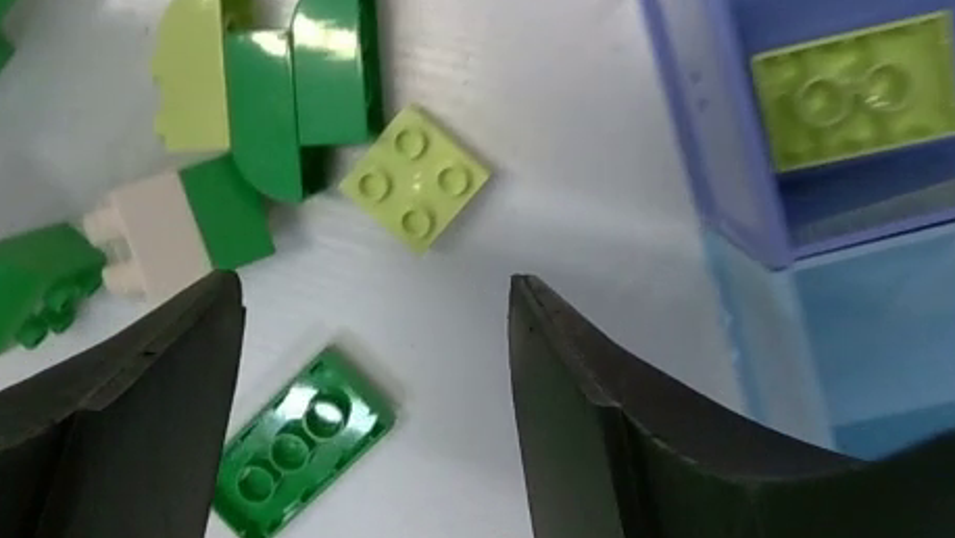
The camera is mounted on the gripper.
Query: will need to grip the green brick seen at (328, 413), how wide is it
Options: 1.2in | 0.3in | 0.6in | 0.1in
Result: 1.2in
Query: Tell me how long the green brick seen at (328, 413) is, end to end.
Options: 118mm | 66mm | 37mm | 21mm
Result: 66mm
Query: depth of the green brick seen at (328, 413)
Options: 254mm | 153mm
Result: 254mm
